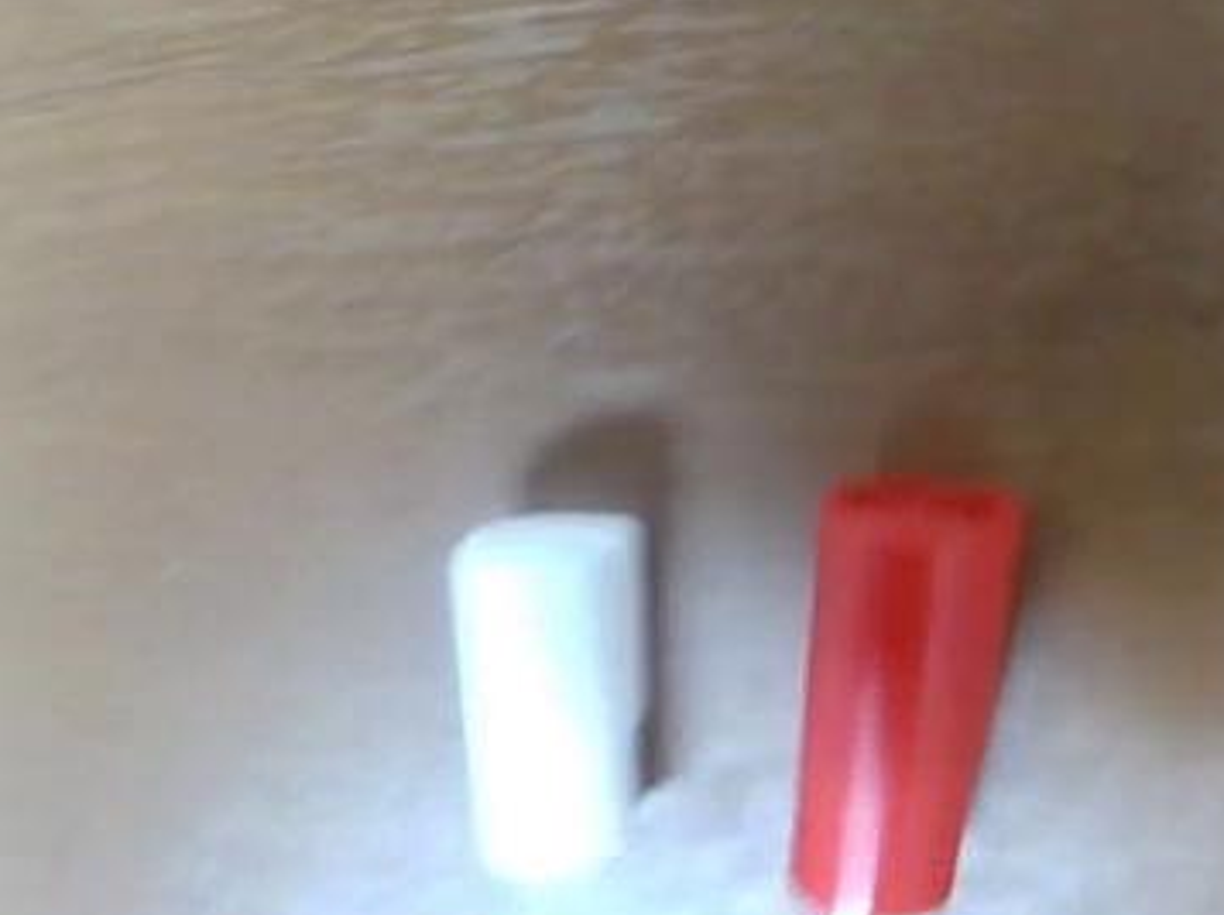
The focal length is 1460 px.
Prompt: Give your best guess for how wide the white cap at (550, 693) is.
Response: 18 mm

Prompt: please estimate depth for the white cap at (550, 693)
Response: 127 mm

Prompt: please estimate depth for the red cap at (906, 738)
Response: 118 mm

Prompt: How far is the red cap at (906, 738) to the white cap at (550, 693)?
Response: 33 mm

